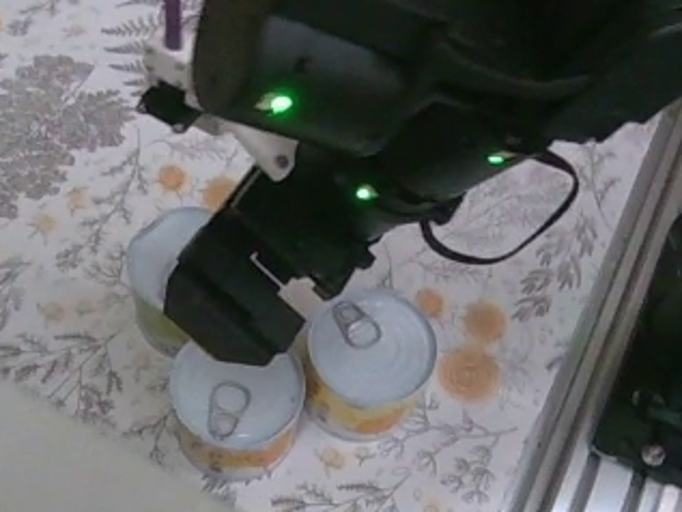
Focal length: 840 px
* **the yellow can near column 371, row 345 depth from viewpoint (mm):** 482
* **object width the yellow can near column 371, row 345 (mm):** 71
